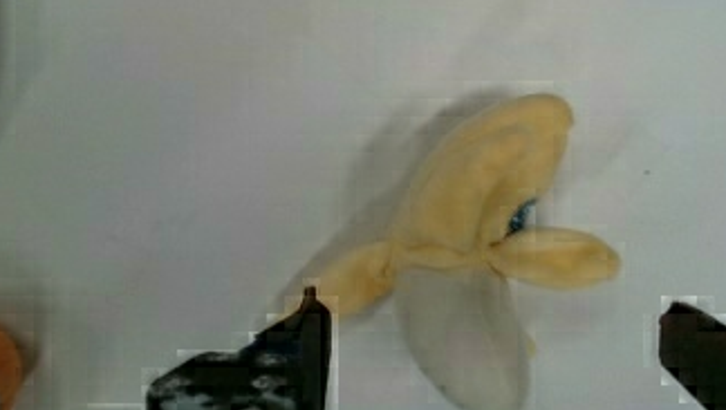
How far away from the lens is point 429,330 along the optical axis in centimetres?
25.1

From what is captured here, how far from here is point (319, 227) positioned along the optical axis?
0.852 feet

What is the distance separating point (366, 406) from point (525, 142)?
0.115 m

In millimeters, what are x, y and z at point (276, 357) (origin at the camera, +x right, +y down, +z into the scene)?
(-16, 28, 126)

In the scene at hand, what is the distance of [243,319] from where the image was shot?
0.259 meters

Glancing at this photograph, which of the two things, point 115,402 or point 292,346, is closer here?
point 292,346

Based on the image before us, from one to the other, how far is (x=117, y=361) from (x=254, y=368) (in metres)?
0.162

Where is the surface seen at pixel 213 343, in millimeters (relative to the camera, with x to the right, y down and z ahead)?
(-56, 52, 258)

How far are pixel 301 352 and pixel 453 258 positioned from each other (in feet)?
0.415

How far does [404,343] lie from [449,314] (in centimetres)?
2.3

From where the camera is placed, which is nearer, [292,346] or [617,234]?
[292,346]

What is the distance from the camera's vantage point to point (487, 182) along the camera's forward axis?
0.241 meters

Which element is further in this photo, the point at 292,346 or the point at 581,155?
the point at 581,155

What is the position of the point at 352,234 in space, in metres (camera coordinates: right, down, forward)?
(-0.004, 0.011, 0.260)

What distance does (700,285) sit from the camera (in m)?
0.252

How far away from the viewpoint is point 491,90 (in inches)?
10.23

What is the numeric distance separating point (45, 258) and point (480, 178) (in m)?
0.168

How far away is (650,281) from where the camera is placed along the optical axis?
0.832 ft

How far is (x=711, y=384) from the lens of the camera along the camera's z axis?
14.9 cm

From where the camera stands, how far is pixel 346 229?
260 millimetres

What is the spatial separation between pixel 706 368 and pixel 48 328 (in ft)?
0.743
